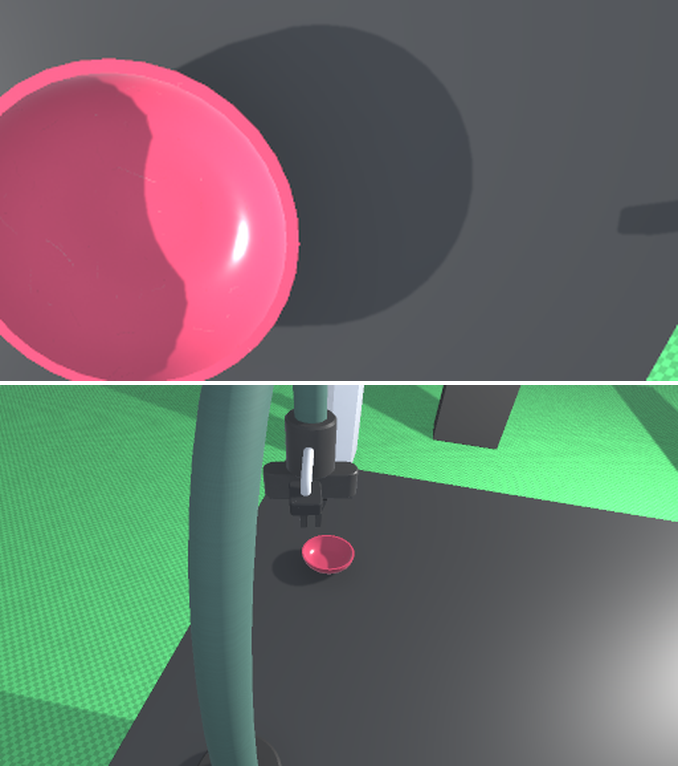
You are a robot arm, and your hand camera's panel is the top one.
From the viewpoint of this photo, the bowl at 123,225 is 14.7 cm away.
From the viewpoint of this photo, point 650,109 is 15.5 cm away.
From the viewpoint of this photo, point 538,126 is 15.4 cm away.
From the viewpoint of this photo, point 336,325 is 16.4 cm away.
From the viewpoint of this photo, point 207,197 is 14.7 cm away.
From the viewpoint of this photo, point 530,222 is 16.1 cm away.
